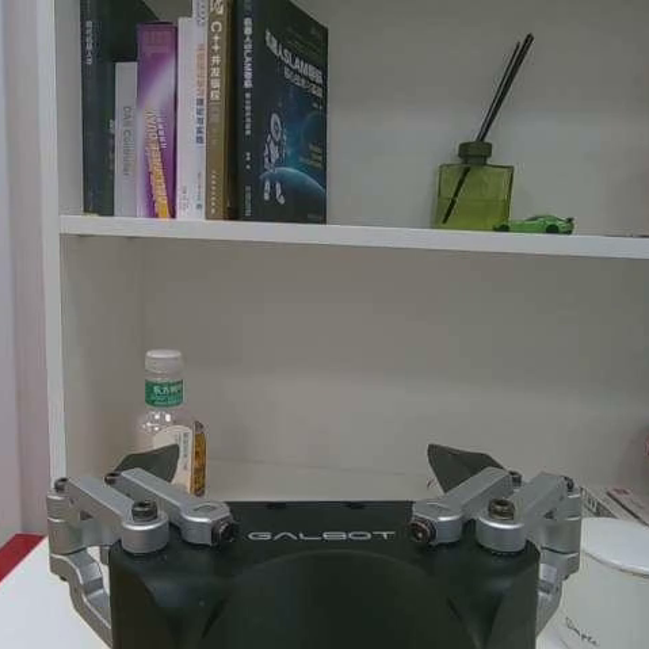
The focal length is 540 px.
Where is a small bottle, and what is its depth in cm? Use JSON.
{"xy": [474, 189], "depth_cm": 66.7}
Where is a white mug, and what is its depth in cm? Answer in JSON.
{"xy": [625, 602], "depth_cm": 40.5}
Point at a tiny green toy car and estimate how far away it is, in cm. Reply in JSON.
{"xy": [550, 224], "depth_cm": 51.5}
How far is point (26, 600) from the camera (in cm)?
47.4
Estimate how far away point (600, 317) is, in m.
0.712
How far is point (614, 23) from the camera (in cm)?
65.1
